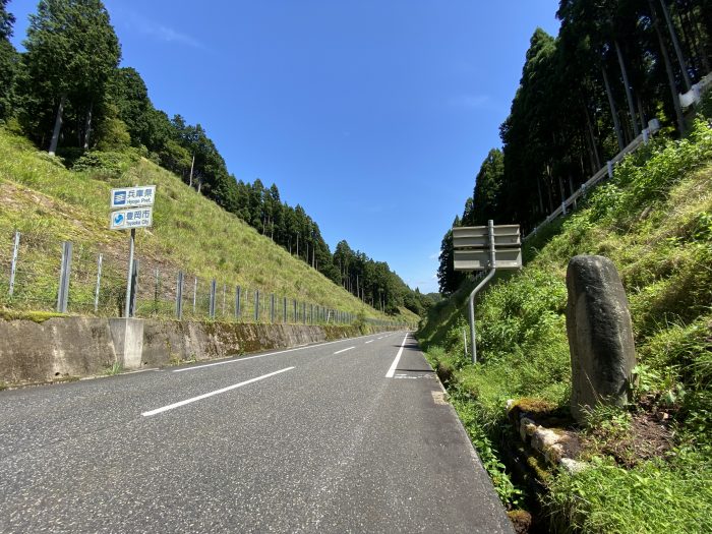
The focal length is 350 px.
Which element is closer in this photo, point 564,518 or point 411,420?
point 564,518

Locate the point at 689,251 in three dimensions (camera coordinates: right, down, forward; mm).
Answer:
(4228, -194, 4445)

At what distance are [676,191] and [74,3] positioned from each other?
43.5 meters

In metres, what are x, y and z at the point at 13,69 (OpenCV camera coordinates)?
(-31.13, -17.95, 31.86)

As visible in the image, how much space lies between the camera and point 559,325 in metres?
6.50

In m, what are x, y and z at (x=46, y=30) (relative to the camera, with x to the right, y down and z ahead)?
(-24.66, -18.87, 27.89)

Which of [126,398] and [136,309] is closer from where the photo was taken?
[126,398]

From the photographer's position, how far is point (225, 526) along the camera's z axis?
2.04m

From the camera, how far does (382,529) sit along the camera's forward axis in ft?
6.79

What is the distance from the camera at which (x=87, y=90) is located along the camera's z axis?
30219mm

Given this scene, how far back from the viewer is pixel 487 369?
22.9 ft

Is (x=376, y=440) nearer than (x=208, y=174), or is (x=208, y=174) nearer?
(x=376, y=440)

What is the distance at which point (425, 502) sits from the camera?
7.90 feet

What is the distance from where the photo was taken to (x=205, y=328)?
1236 cm

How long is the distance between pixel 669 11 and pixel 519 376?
21.8 meters

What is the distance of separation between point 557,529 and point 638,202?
850cm

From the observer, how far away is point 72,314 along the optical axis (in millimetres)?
7434

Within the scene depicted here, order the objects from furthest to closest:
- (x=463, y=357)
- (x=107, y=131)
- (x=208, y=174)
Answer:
(x=208, y=174), (x=107, y=131), (x=463, y=357)

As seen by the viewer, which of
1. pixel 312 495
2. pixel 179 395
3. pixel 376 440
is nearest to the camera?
pixel 312 495

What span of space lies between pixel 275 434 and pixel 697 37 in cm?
3137

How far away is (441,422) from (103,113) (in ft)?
144

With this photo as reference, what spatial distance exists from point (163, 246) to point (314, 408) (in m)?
20.4

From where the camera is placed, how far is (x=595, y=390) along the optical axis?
9.52 ft
